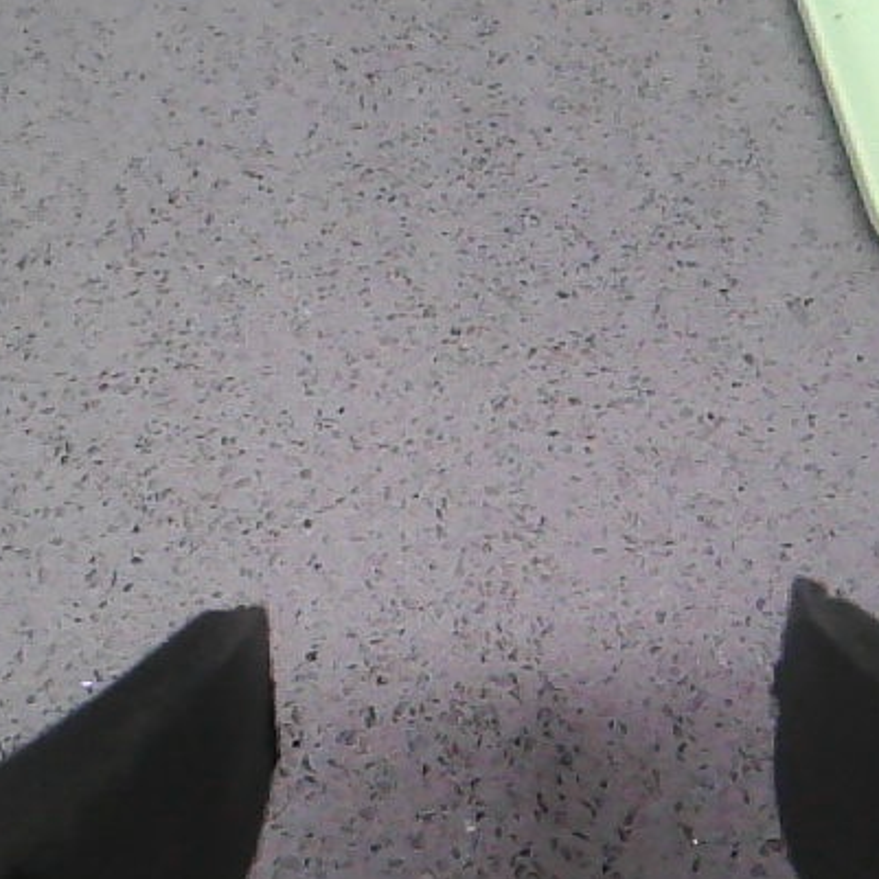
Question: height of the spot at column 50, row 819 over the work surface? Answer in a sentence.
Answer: It's 16.6 centimeters up.

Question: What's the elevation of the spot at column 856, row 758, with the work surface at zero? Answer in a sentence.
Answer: Its height is 14.3 centimeters.

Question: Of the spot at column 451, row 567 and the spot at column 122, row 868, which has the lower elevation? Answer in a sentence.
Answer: It's the spot at column 451, row 567.

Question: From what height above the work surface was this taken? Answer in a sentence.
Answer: It's 24.2 centimeters up.

